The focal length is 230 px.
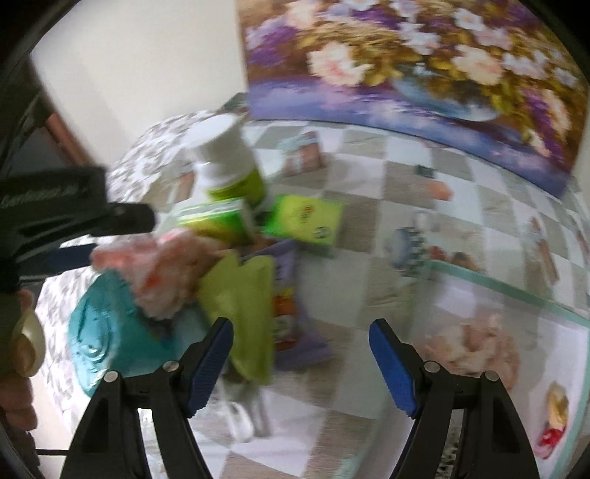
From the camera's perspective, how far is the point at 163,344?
0.13 m

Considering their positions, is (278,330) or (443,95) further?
(443,95)

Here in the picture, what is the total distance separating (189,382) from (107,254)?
0.444 feet

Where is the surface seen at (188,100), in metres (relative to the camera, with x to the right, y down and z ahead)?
(-0.276, -0.396, 0.412)

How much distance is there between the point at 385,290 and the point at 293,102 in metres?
0.31

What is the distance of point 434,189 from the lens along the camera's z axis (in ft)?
0.70

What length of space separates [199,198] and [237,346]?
20.3 centimetres

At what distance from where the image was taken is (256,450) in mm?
129

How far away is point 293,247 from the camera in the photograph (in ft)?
0.61

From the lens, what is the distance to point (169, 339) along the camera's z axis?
0.460 ft

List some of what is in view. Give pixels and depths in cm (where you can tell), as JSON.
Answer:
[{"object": "pink scrunchie", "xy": [476, 346], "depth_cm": 11.7}, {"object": "pink cloth", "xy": [162, 265], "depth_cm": 12.9}, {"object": "yellow-green pouch", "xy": [243, 306], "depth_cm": 14.3}, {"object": "tray", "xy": [516, 291]}, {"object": "purple packet", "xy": [288, 295], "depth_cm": 16.1}]

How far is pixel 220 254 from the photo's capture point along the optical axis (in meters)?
0.18

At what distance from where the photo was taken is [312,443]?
0.13m

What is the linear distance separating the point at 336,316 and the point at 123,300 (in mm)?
157

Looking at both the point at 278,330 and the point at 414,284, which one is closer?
the point at 278,330

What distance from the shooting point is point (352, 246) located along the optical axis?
0.654 ft

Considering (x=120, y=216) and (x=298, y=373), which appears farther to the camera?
(x=298, y=373)

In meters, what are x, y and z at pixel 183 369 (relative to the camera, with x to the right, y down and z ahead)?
(-0.043, 0.041, 0.069)
